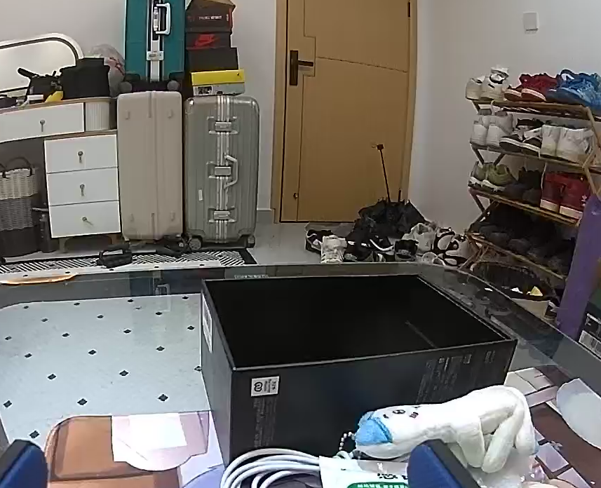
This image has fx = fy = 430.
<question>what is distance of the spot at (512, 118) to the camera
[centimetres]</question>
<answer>169.4 centimetres</answer>
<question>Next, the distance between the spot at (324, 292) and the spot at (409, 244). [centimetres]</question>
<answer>173.5 centimetres</answer>
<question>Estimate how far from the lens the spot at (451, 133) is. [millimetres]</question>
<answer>2369 millimetres</answer>
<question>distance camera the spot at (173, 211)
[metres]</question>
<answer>1.934 metres</answer>
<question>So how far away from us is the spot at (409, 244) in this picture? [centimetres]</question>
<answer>197.4 centimetres</answer>
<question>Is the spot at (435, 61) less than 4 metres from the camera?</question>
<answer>Yep</answer>
